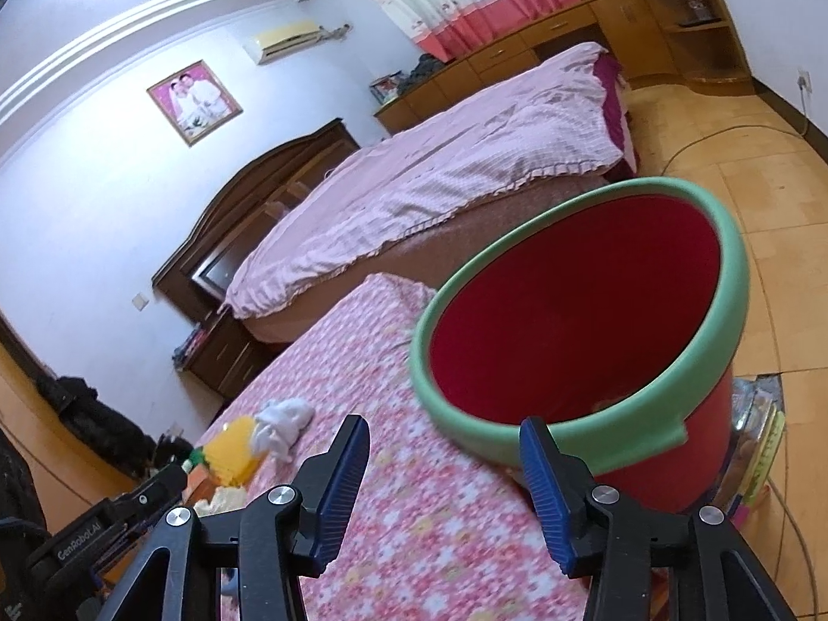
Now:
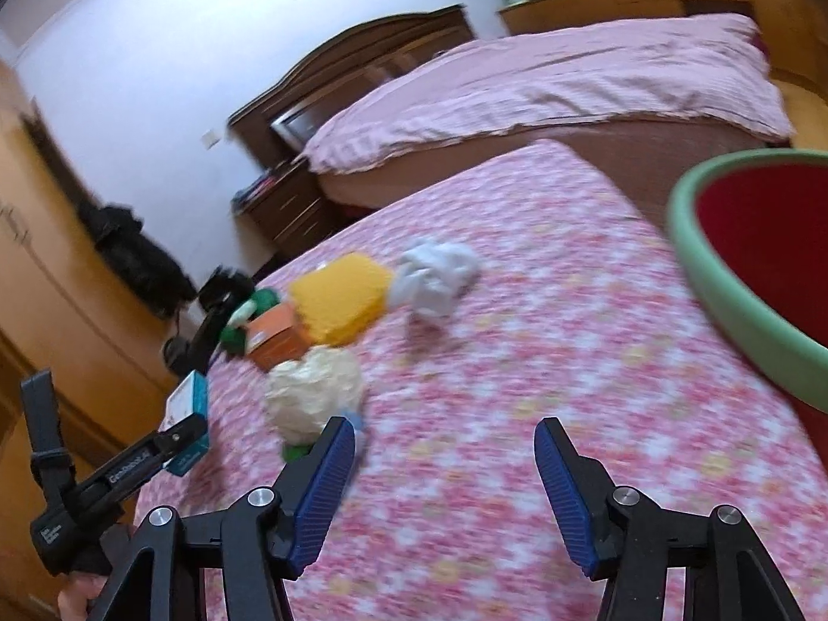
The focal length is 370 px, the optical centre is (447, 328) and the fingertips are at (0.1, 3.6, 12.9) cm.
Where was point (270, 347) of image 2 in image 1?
[197, 495]
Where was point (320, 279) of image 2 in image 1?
[223, 439]
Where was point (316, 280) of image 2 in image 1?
[220, 440]
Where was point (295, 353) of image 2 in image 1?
[210, 495]
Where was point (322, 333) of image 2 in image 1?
[228, 480]
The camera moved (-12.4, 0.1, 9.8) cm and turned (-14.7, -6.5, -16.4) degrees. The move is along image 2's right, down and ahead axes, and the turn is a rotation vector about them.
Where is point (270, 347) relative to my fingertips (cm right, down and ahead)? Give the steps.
Same point in image 1: (197, 495)
Lens distortion: too large to triangulate
Depth by eye: about 24.5 cm
Right of the camera: about -12.8 cm
Down from the camera: about 1.3 cm
Offset = (right, down, depth) - fingertips = (-12.8, 1.3, 24.5) - (0.1, 3.6, 12.9) = (-12.9, -2.3, 11.6) cm
Would closing now pinch that exact spot? no
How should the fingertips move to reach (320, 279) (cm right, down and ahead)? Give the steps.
Same point in image 1: (223, 439)
Lens distortion: too large to triangulate
Depth by eye: about 30.1 cm
Right of the camera: about -10.8 cm
Down from the camera: about -4.2 cm
Offset = (right, down, depth) - fingertips = (-10.8, -4.2, 30.1) - (0.1, 3.6, 12.9) = (-10.9, -7.8, 17.2) cm
Would closing now pinch that exact spot? no
